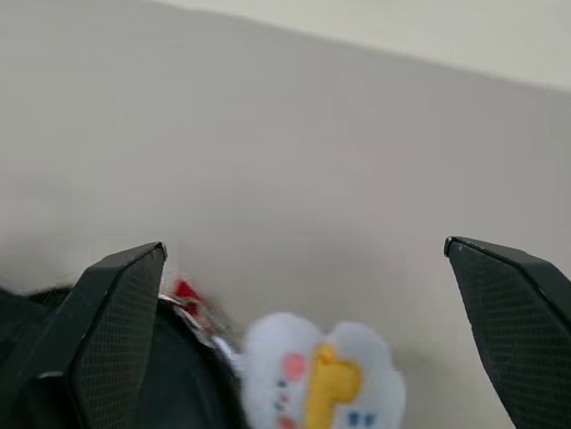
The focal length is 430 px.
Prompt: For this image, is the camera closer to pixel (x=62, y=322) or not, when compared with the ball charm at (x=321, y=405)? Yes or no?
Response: Yes.

